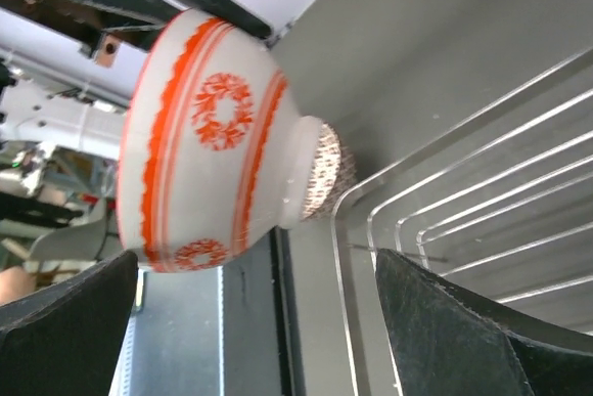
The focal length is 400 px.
Do you need to move left to be aligned with the dish rack at pixel x=489, y=205? Write 1 for yes and 0 for no.
0
What is the forward (approach-axis) distance from the jaw tips to the dish rack at pixel x=489, y=205?
about 12.5 cm
